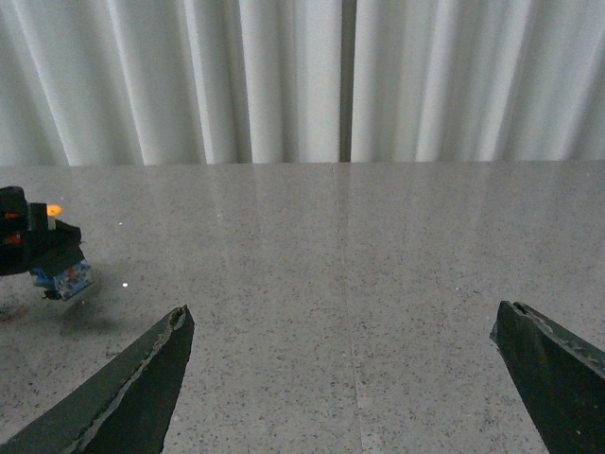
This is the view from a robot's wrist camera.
> Identify whichever of the spot at x=513, y=37 and the spot at x=558, y=293 lies farther from the camera.
the spot at x=513, y=37
> what depth is the spot at x=494, y=285 at
36.3 cm
> Identify the one closer to the camera: the spot at x=384, y=116 or the spot at x=342, y=293.
the spot at x=342, y=293
> Let me know the depth of the spot at x=510, y=132.
65.7 cm
> From this vantage point, how far off is the spot at x=400, y=28?
57.4 cm
